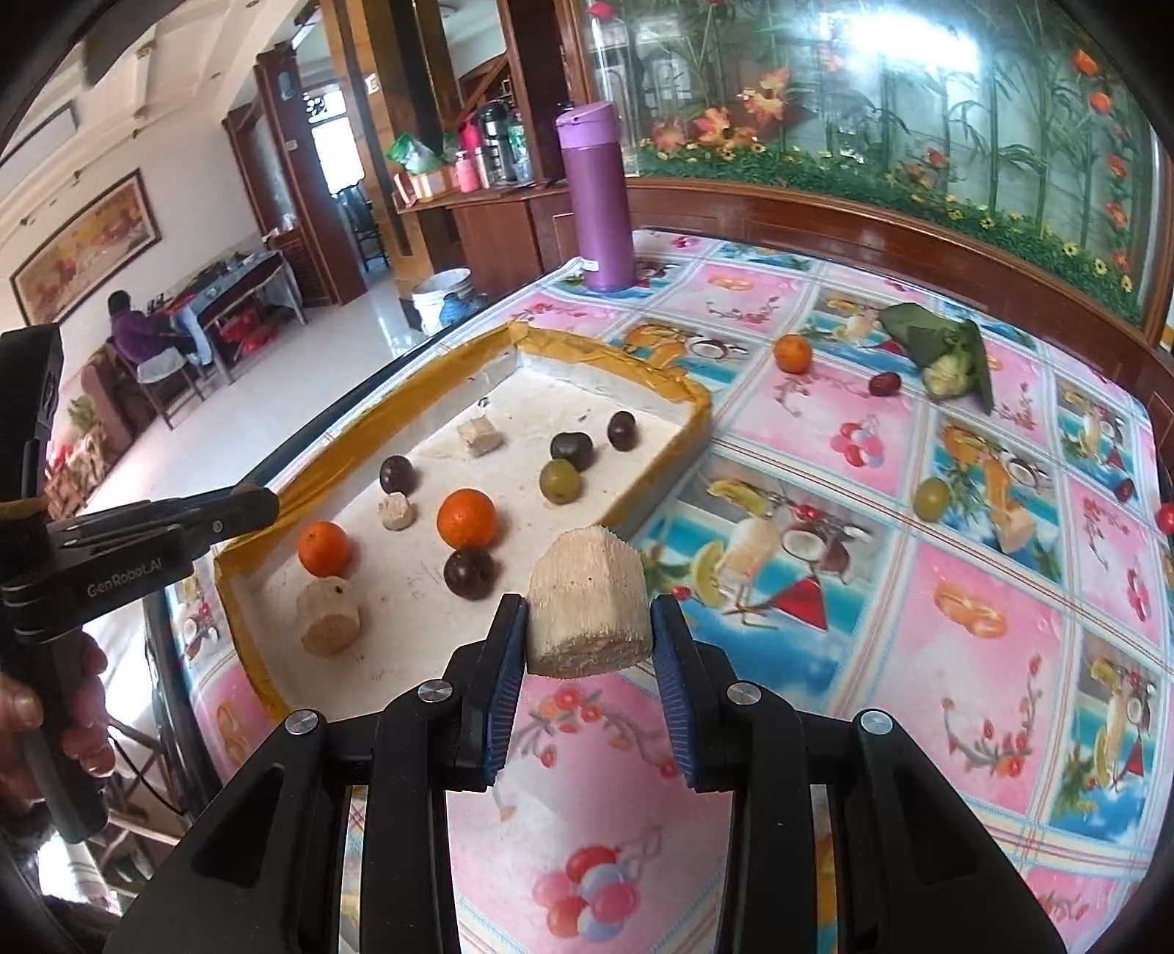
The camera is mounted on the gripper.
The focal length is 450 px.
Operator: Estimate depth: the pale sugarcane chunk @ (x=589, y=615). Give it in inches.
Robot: Somewhere near 4.0 in.
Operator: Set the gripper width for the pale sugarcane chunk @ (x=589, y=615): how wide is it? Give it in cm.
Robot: About 3.2 cm across.
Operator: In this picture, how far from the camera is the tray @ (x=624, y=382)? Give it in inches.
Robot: 12.1 in from the camera.
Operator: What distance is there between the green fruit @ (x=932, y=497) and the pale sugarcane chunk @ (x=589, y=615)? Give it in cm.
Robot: Looks like 22.6 cm.
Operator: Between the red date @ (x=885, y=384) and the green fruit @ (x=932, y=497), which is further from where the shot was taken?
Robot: The more distant is the red date.
